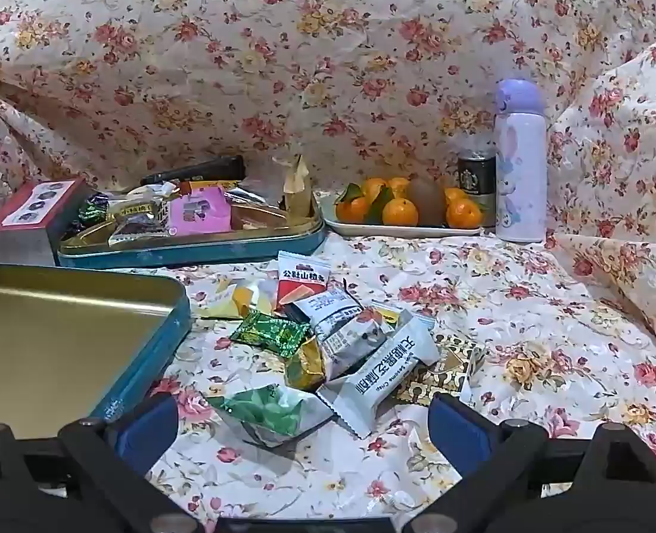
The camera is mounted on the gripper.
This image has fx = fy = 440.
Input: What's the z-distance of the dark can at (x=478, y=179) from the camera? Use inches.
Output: 21.4 inches from the camera.
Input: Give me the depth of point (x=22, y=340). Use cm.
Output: The depth is 32.6 centimeters.
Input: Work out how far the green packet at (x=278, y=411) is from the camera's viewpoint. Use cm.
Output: It's 24.8 centimeters away.
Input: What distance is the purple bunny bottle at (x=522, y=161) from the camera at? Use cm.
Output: The camera is 47.3 centimeters from the purple bunny bottle at (x=522, y=161).
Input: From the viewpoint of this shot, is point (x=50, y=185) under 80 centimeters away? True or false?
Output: true
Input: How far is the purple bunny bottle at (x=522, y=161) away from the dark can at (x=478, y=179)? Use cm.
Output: About 7.9 centimeters apart.
